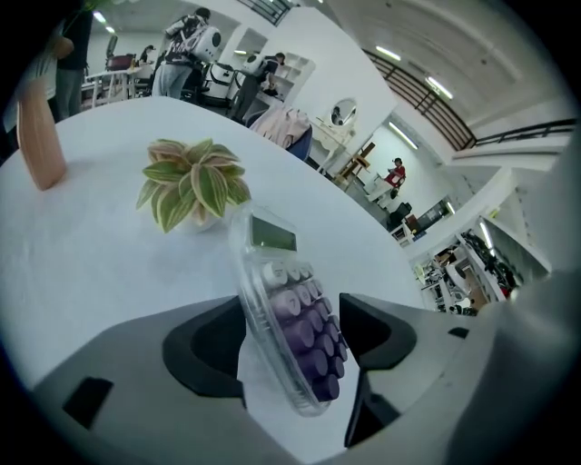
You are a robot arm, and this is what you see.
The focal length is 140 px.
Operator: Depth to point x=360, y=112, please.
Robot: Looks like 190.5 centimeters.
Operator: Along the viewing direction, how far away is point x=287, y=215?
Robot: It's roughly 20.2 centimeters from the lens.
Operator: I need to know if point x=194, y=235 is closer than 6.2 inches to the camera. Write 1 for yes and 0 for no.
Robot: 1
